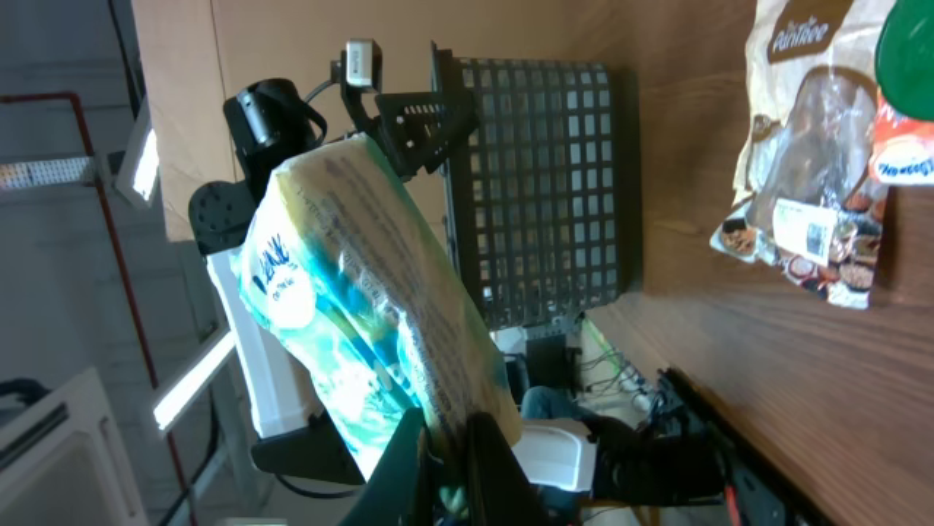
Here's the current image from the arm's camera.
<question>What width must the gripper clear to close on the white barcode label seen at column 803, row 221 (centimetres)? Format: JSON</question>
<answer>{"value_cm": 4.2}</answer>
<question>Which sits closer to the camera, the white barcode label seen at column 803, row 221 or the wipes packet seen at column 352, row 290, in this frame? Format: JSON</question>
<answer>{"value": "wipes packet"}</answer>
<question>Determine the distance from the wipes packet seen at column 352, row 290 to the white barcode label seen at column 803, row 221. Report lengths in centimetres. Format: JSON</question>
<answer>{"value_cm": 36.4}</answer>
